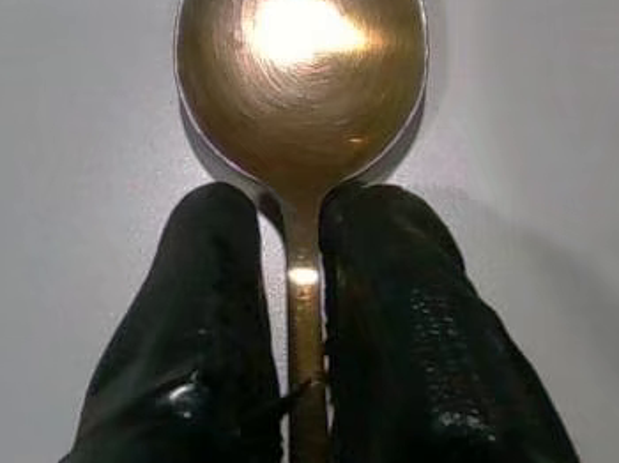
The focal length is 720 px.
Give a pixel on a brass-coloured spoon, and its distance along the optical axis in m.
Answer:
(303, 29), 0.112 m

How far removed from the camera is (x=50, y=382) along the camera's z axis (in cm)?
9.9

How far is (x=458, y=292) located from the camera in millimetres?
67

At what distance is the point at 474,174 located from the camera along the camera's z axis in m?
0.106

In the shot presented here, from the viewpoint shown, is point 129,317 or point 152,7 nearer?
point 129,317

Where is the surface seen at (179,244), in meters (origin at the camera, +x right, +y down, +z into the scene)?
(-0.015, 0.001, 0.080)

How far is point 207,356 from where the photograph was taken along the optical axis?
0.065 m

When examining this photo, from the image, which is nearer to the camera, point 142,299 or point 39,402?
point 142,299

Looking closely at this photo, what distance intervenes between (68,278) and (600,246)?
2.98 inches

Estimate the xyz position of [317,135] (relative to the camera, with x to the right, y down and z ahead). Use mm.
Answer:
(1, -15, 110)

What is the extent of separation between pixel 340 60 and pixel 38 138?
50 millimetres

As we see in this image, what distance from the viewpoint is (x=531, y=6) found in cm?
11.4

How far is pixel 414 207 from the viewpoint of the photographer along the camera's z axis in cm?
8.3

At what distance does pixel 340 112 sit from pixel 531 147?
0.028 meters

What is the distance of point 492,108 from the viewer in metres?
0.108

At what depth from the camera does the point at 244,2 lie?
0.114 m
